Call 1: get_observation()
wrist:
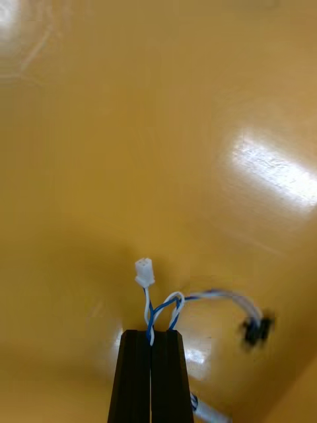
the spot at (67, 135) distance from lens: 8.5 centimeters
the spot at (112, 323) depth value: 10.8 centimeters
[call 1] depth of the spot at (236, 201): 9.6 centimeters
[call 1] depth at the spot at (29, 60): 7.9 centimeters
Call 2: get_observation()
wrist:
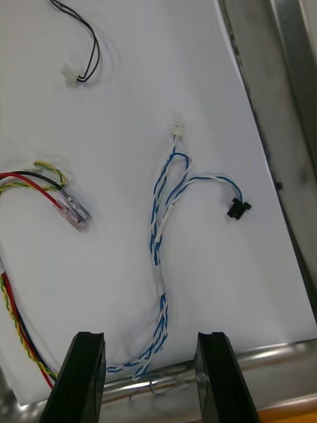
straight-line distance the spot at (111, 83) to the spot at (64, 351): 17.3 centimeters
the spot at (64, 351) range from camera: 17.9 centimeters
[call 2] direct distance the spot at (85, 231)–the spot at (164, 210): 4.9 centimeters
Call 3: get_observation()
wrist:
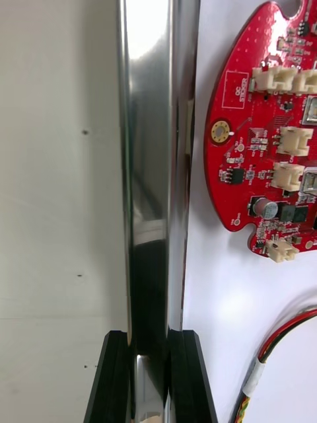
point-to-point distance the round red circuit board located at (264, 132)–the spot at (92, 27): 7.3 centimeters
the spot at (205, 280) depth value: 13.0 centimeters
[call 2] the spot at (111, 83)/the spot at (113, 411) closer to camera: The spot at (111, 83)
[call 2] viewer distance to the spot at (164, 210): 15.2 centimeters
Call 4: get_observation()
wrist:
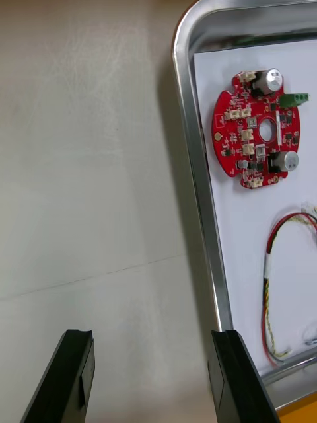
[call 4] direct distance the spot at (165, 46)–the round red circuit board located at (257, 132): 9.5 centimeters
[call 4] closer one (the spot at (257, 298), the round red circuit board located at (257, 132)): The round red circuit board located at (257, 132)
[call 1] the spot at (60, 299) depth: 10.2 centimeters
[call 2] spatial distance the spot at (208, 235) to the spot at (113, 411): 13.0 centimeters
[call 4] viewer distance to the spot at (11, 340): 19.5 centimeters
